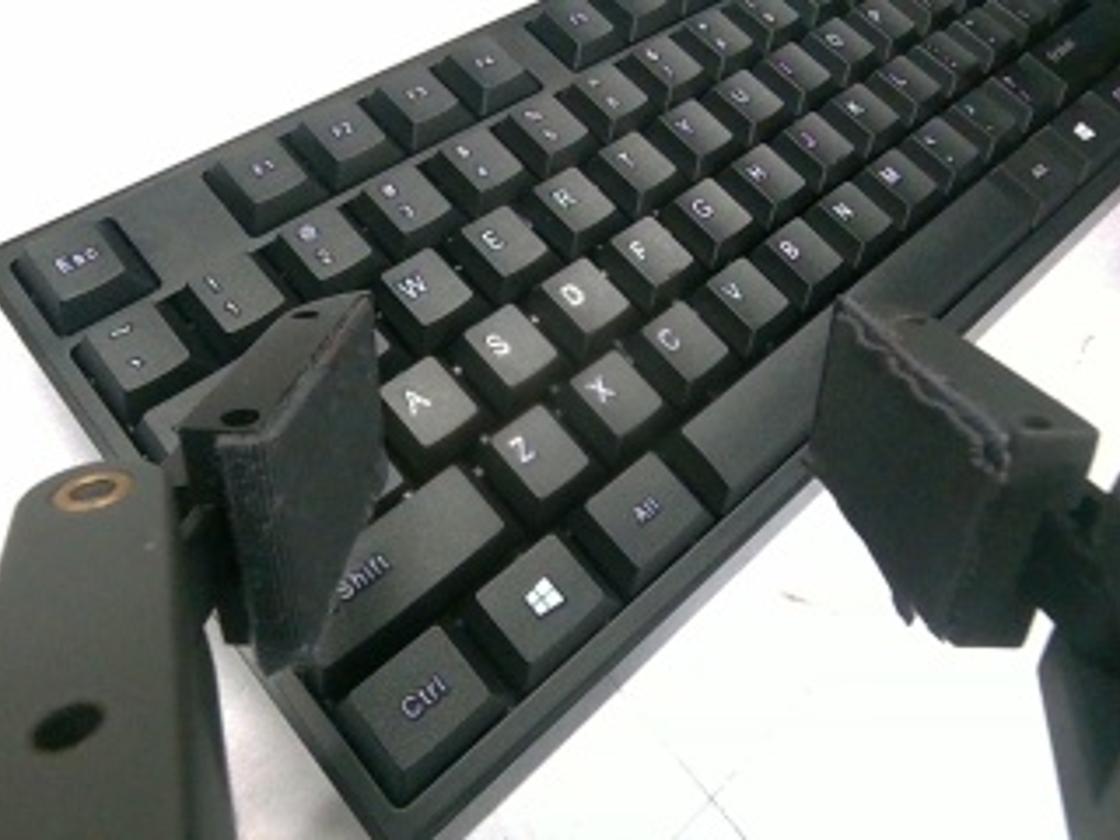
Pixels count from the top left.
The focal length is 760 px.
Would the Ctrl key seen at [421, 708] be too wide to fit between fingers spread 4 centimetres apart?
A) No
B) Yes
A
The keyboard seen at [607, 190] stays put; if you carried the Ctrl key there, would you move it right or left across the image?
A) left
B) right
B
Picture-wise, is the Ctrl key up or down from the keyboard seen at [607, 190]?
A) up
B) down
B
